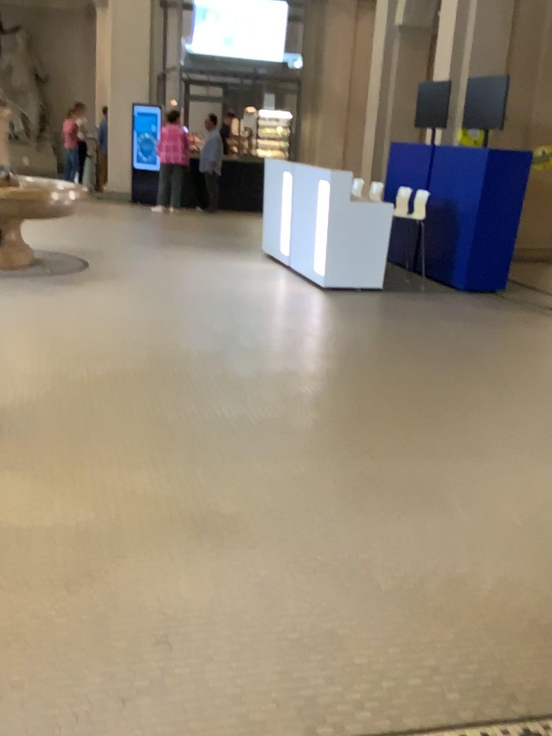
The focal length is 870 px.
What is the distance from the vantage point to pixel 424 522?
11.4 ft

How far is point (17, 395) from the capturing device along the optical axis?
15.1ft

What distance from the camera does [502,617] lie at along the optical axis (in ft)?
9.15

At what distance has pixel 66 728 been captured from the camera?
2137mm

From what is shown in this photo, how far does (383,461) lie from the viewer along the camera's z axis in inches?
162

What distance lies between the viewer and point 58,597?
2738 millimetres

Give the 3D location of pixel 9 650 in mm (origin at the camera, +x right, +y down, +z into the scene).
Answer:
(-752, 796, 2447)

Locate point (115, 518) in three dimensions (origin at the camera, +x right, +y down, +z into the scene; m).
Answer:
(-0.61, 0.57, 3.31)

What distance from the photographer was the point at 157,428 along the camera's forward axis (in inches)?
170

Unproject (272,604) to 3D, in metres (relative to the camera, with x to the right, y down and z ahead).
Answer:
(-0.01, 0.76, 2.78)

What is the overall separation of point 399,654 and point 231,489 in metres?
1.29

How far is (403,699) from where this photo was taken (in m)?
2.33

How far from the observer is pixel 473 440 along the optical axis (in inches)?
176
